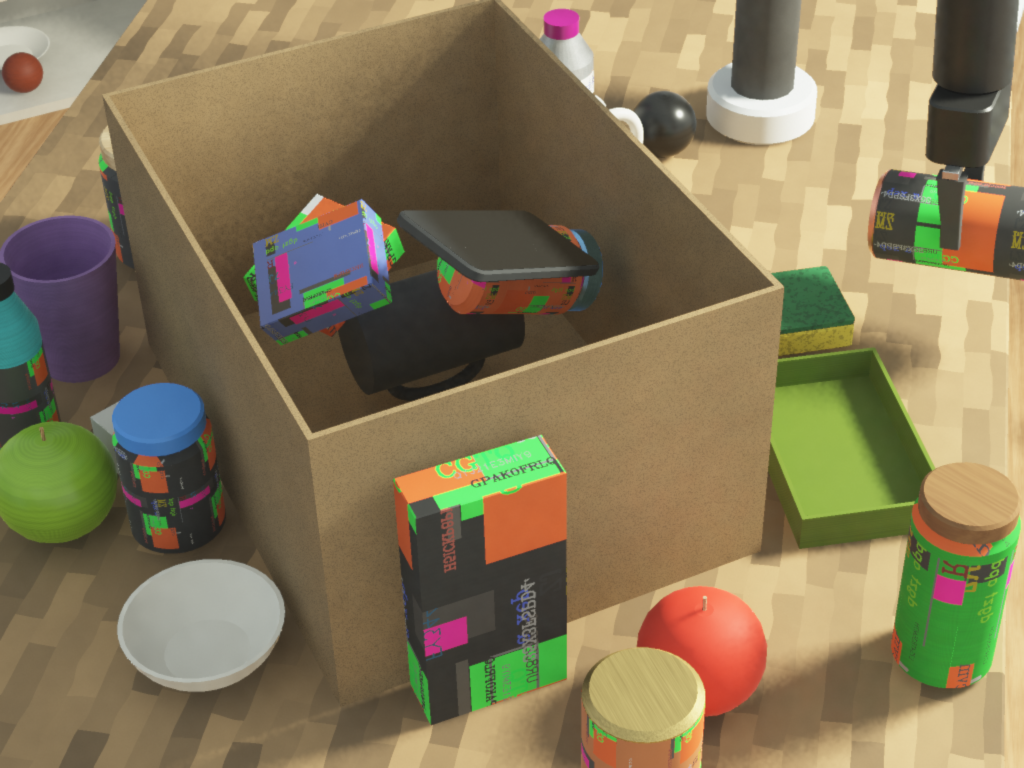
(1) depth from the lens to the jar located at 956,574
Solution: 1.09 m
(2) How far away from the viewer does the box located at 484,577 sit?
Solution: 1.08 m
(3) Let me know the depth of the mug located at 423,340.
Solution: 1.29 m
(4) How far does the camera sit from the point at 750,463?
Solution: 1.19 m
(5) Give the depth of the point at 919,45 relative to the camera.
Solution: 1.75 m
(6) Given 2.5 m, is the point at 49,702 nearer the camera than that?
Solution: yes
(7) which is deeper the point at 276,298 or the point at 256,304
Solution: the point at 256,304
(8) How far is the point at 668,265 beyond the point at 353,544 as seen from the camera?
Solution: 0.16 m
